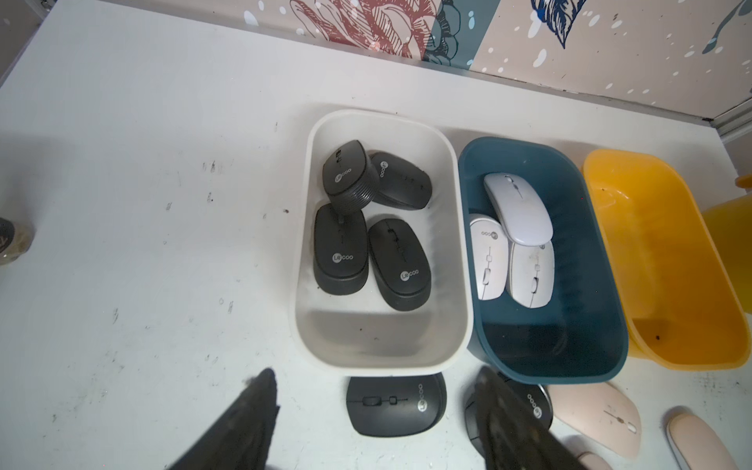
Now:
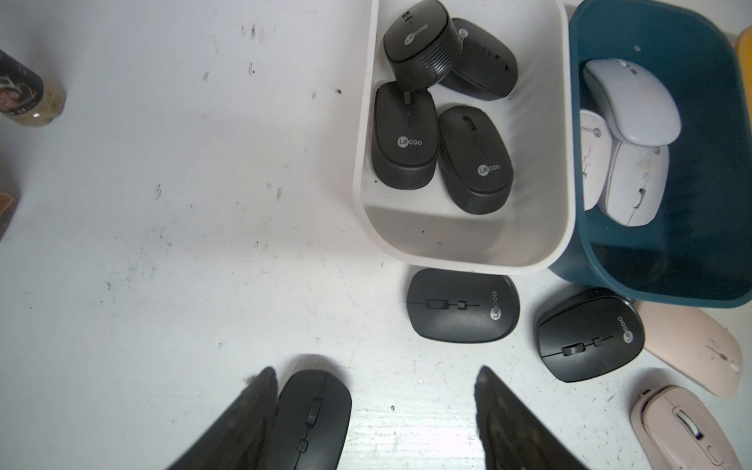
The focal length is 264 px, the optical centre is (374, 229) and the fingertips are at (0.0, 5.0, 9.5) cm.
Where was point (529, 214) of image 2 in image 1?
[447, 308]
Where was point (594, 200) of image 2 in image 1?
[501, 289]
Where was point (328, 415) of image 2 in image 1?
out of view
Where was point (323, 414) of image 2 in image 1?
out of view
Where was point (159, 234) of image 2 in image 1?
[112, 357]
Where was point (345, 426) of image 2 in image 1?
out of view
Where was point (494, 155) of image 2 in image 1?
[415, 260]
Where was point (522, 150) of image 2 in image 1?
[439, 252]
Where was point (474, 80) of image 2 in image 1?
[396, 198]
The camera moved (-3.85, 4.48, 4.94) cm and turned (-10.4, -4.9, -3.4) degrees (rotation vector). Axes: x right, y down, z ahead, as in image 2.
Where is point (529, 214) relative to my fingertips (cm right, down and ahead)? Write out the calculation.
Match in image 1: (447, 308)
Lens distortion: small
Without the rotation = (447, 308) rotated by (10.4, 4.9, 3.4) degrees = (465, 264)
Disparity in x = 465 − 529 = -64 px
Pixels from centre = 465 − 374 = 91 px
Depth = (focal length × move right − pixels from centre × move ahead) / disparity = (264 × (-3.85) − 91 × 4.94) / (-64) = (-1016.4 − 449.54) / (-64) = -1465.94 / (-64) = 22.9 cm
Right of the camera = (x − centre x) × depth / focal length = (529 − 374) × 22.9 / 264 = 13.4 cm
Down from the camera = (y − centre y) × depth / focal length = (214 − 229) × 22.9 / 264 = -1.3 cm
Offset = (right, down, depth) − fingertips = (13.4, -1.3, 22.9) − (0.0, 5.0, 9.5) = (13.4, -6.3, 13.4) cm
Between the fingers? no
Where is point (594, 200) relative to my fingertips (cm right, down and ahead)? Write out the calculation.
Match in image 1: (501, 289)
Lens distortion: small
Without the rotation = (501, 289) rotated by (10.4, 4.9, 3.4) degrees = (524, 250)
Disparity in x = 524 − 594 = -70 px
Pixels from centre = 524 − 374 = 150 px
Depth = (focal length × move right − pixels from centre × move ahead) / disparity = (264 × (-3.85) − 150 × 4.94) / (-70) = (-1016.4 − 741) / (-70) = -1757.4 / (-70) = 25.1 cm
Right of the camera ≈ 21.0 cm
Down from the camera ≈ -2.6 cm
Offset = (right, down, depth) − fingertips = (21.0, -2.6, 25.1) − (0.0, 5.0, 9.5) = (21.0, -7.6, 15.6) cm
Between the fingers? no
